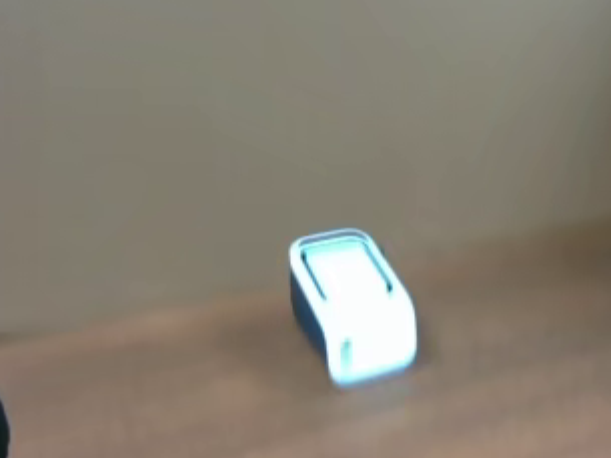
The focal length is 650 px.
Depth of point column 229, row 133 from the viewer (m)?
0.652

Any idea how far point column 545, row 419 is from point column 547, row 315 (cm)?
16.0

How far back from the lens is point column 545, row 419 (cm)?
52.6

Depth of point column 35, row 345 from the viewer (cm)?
65.3

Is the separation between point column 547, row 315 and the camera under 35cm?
No

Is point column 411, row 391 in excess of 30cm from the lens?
Yes

